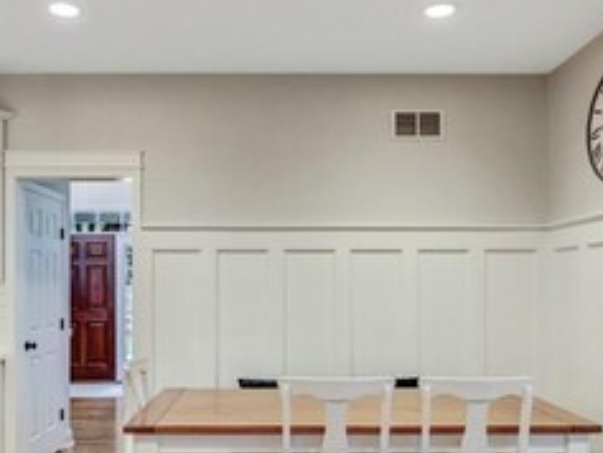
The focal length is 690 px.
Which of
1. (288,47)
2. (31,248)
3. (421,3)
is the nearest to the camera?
(421,3)

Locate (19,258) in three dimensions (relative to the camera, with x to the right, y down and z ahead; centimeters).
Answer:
(-179, 21, 425)

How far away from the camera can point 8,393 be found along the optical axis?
415 centimetres

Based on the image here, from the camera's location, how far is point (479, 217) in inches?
173

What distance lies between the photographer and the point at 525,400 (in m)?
2.65

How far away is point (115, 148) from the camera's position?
14.0ft

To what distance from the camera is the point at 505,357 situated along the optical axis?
4.33 metres

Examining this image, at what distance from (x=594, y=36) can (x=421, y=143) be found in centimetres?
113

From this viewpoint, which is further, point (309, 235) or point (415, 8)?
point (309, 235)

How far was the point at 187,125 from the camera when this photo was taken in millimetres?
4306

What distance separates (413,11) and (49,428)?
3.77 meters

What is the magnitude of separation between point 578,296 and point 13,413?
3403mm

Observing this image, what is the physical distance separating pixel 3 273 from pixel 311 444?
2.44 m

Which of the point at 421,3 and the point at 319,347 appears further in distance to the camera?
the point at 319,347

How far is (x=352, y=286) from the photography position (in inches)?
170

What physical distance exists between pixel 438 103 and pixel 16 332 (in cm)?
300

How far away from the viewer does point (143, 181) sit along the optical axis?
4264 mm

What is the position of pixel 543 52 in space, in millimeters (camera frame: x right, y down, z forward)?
(1332, -959, 3963)

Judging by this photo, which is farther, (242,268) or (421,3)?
(242,268)

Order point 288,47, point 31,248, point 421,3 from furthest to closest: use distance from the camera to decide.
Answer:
point 31,248 → point 288,47 → point 421,3

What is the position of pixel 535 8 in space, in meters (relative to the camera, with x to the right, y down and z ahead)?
(1.08, -1.00, 3.33)

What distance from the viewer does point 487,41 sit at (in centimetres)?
378

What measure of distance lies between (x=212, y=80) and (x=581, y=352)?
268cm
